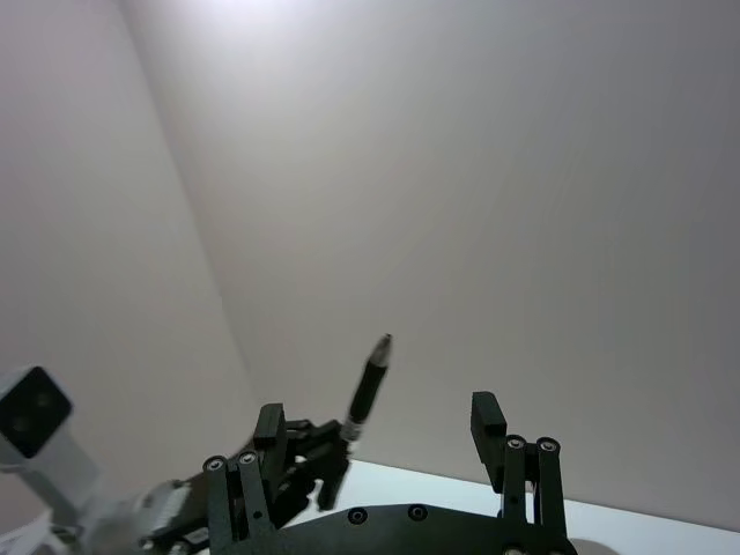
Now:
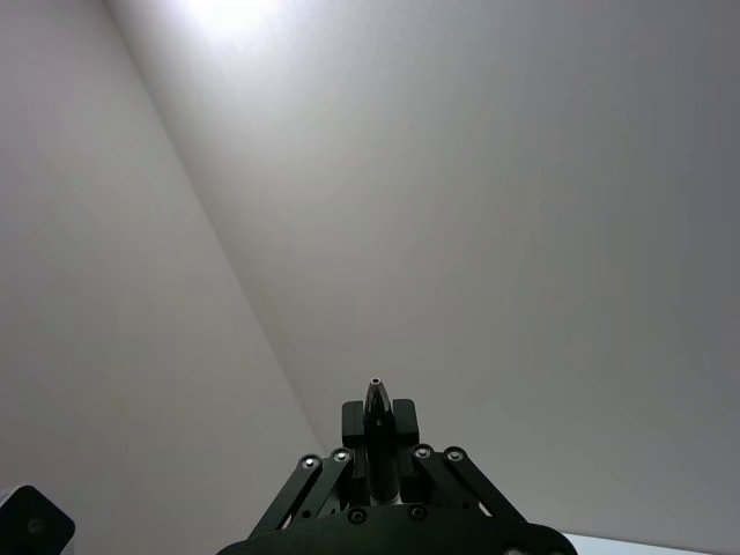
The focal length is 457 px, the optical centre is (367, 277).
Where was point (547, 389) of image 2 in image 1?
[416, 346]
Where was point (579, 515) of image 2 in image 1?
[419, 452]
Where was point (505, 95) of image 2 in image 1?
[437, 87]
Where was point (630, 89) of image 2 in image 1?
[534, 114]
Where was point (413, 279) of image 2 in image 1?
[320, 231]
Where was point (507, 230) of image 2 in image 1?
[412, 206]
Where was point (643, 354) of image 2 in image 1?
[495, 328]
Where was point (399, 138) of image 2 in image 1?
[335, 97]
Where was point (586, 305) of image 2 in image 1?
[462, 282]
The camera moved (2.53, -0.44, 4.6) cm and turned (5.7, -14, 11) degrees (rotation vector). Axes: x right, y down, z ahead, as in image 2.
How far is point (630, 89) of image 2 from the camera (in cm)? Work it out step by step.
Match in image 1: (534, 114)
Lens distortion: small
With the camera's turn undone = (534, 114) rotated by (-5.7, 14, -11) degrees = (631, 105)
Parallax in y = 105 − 89 = 16 px
Pixels from centre = 105 − 277 = -172 px
Depth = (focal length × move down − pixels from centre × move ahead) / parallax = (457 × (-0.44) − (-172) × 4.6) / 16 = (-201.08 − (-791.2)) / 16 = 590.12 / 16 = 36.9 cm
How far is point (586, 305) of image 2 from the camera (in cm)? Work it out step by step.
Match in image 1: (462, 282)
Lens distortion: small
With the camera's turn undone = (462, 282) rotated by (-5.7, 14, -11) degrees = (591, 299)
Parallax in y = 299 − 305 = -6 px, too small to triangulate
Depth by eye ≈ 45.1 cm
